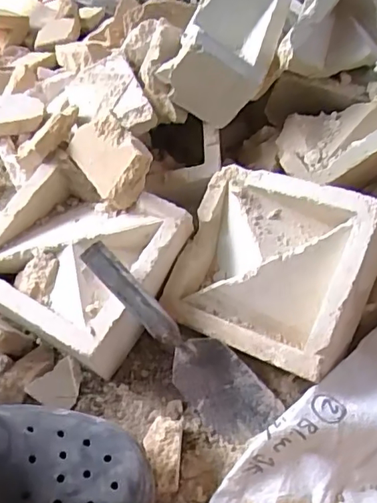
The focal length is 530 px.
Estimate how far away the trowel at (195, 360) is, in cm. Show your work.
Endpoints: (88, 248), (259, 431)
True size ≈ 26.3 cm
Apparent size = √((259 − 88)² + (431 − 248)²) = 250 px
Distance from the camera = focal length × true size ÷ apparent size = 530 × 26.3 ÷ 250 = 55.8 cm
